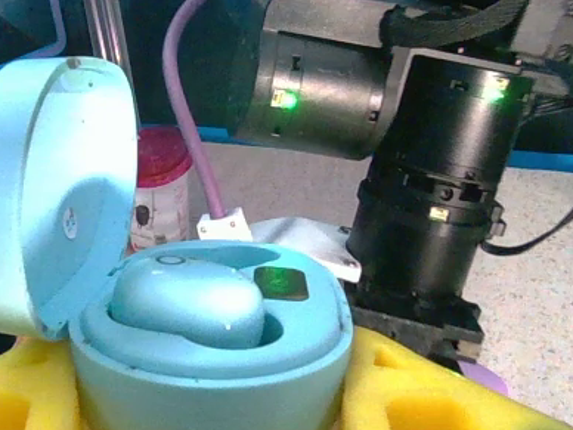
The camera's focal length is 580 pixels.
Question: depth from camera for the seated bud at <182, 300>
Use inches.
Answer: 3 in.

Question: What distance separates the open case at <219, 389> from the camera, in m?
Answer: 0.07 m.

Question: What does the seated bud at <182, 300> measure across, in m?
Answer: 0.01 m.

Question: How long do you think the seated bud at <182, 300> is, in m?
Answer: 0.02 m.

